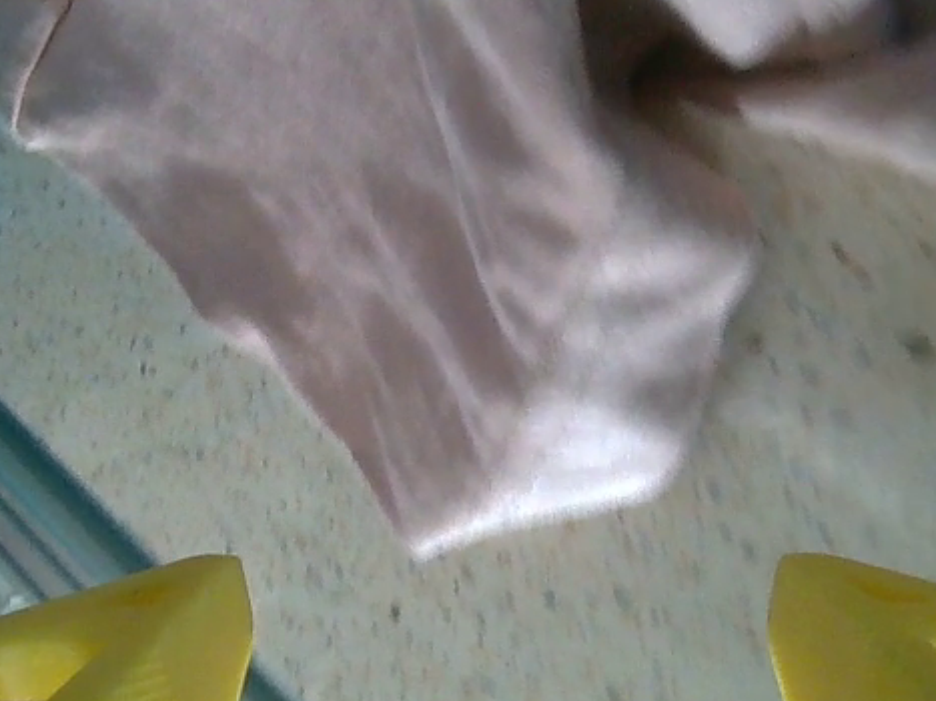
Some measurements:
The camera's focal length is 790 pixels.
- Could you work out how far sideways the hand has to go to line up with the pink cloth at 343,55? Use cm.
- left by 3.1 cm
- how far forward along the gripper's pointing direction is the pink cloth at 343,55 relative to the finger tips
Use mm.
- 88 mm
